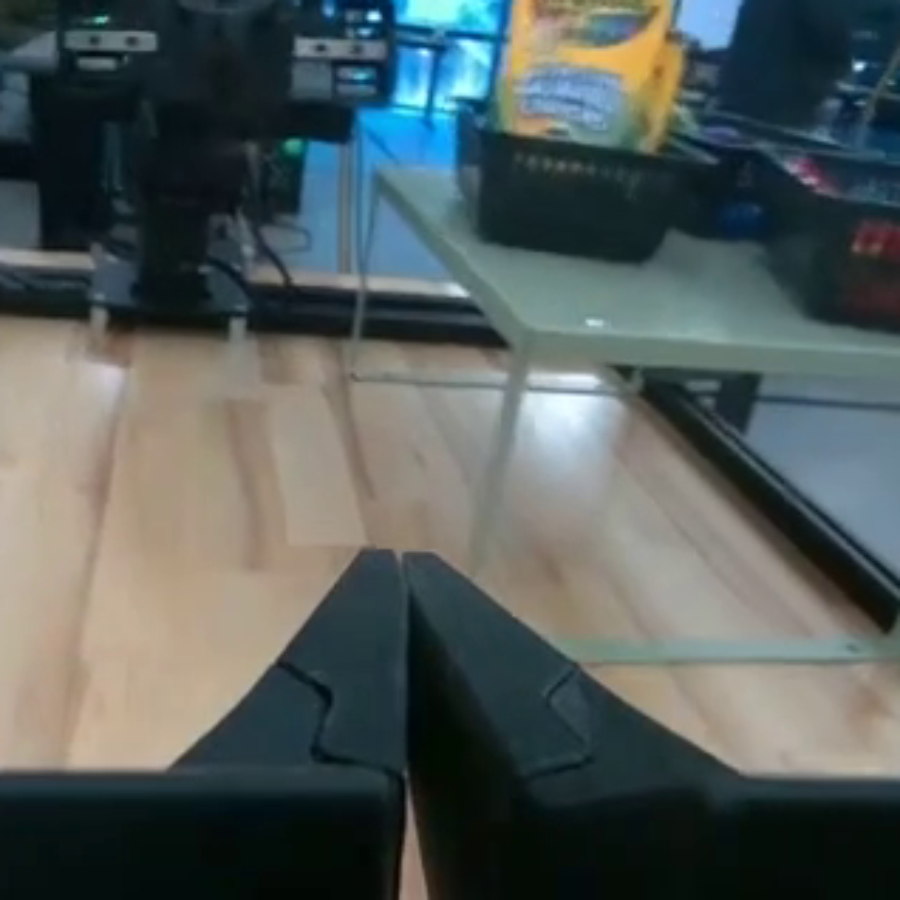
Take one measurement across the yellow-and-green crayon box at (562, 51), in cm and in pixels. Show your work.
Actual span ≈ 7.2 cm
Endpoints: (507, 42), (657, 68)
Apparent span = sqrt((657 - 507)^2 + (68 - 42)^2) = 152 px
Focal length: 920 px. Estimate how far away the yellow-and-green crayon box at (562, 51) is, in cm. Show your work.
Distance = focal length * actual span / apparent span = 920 * 7.2 / 152 = 43.6 cm
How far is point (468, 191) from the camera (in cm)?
47.0
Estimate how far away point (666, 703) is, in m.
0.387
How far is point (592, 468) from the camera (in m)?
0.587
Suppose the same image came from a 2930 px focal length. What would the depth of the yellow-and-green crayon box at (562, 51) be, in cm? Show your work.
Distance = focal length * actual span / apparent span = 2930 * 7.2 / 152 = 138.8 cm
